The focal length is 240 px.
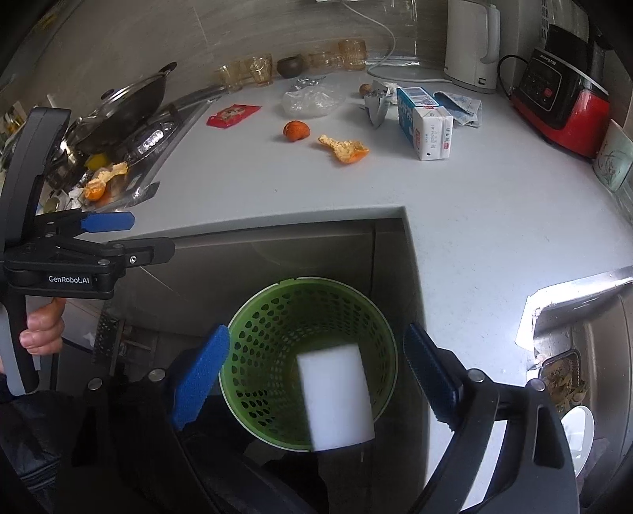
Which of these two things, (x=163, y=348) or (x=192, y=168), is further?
(x=163, y=348)

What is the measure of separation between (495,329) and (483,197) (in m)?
0.153

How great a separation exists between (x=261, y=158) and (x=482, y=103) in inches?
18.96

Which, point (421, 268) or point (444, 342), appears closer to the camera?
point (444, 342)

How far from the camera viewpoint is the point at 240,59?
51.7 centimetres

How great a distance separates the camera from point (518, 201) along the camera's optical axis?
0.213 meters

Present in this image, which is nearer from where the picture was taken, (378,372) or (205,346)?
(205,346)

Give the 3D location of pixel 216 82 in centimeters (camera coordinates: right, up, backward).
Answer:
(-31.8, 56.8, -57.7)

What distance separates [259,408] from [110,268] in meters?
0.363

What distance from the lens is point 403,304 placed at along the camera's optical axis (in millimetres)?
323

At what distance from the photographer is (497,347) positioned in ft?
0.484

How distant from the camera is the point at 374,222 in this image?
0.280m

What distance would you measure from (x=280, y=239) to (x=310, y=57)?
1.764 ft

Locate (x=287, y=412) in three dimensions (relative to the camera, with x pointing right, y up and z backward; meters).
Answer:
(-0.056, -0.305, -0.419)

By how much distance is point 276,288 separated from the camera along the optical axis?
0.387m

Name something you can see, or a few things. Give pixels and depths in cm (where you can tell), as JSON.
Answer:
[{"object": "white foam block", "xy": [336, 399]}, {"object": "green basket", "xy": [270, 329], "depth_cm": 45.7}]

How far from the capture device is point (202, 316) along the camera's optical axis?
0.708 meters

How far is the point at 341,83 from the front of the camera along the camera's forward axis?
455mm
